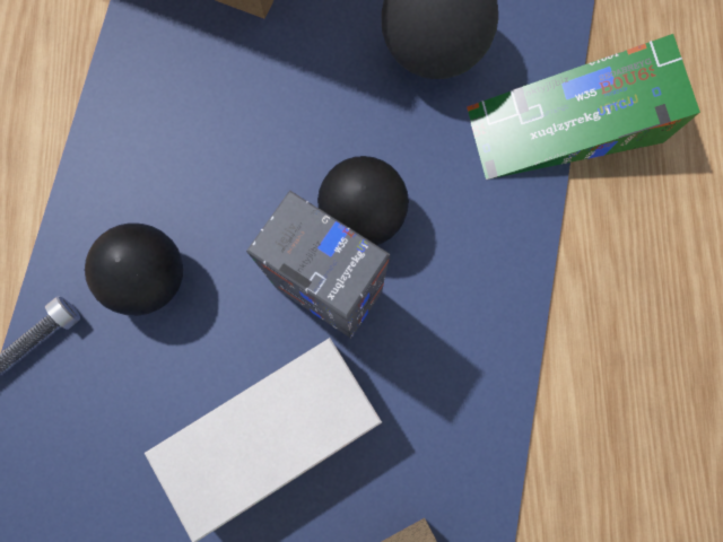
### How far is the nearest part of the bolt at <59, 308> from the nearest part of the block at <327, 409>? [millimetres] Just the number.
73

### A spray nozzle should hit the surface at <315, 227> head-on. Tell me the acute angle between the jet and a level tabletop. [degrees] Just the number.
90

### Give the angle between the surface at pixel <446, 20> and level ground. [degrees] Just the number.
36

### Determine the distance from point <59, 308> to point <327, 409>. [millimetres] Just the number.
135

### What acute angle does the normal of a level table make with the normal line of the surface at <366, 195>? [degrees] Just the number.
10

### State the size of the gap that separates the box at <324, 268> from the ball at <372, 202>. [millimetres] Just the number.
6

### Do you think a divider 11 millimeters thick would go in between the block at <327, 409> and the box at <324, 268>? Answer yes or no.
no

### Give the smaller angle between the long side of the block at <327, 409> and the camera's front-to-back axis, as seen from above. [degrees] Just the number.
58

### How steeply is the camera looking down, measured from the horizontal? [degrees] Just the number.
79

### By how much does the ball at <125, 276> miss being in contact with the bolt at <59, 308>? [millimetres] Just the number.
17

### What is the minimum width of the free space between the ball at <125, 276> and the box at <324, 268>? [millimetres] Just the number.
41

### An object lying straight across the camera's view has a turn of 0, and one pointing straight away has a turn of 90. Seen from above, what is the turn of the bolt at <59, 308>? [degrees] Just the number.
41

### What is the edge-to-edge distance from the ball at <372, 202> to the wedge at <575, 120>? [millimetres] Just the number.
48

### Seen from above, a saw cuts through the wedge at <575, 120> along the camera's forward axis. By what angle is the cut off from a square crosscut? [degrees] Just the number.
12

